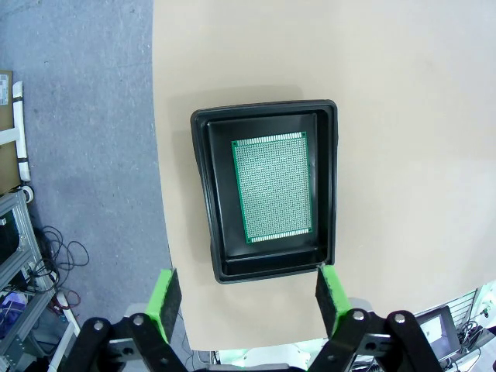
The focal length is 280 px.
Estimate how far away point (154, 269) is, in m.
1.310
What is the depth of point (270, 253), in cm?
32.3
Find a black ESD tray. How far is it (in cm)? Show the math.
Location: (205, 194)
Edge pixels: (204, 197), (336, 182)
Apparent span = √((336 - 204)² + (197 - 182)²) = 133 px
Real span ≈ 13.1 cm
Depth = focal length · real span / apparent span = 280 · 13.1 / 133 = 27.6 cm
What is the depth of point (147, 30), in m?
0.967
